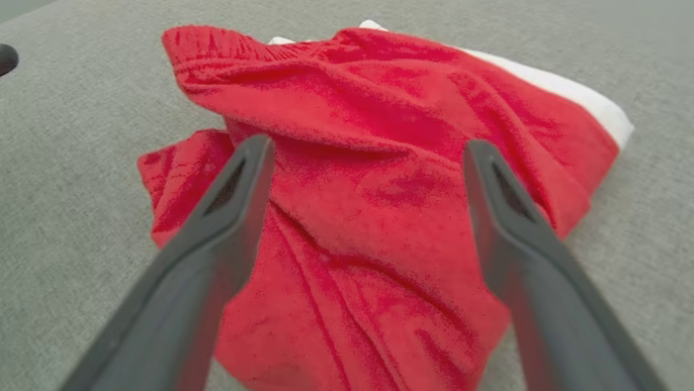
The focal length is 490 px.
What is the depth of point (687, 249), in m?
0.17
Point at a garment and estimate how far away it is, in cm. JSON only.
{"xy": [377, 191], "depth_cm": 14.9}
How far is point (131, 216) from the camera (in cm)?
20.4
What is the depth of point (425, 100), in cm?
16.2
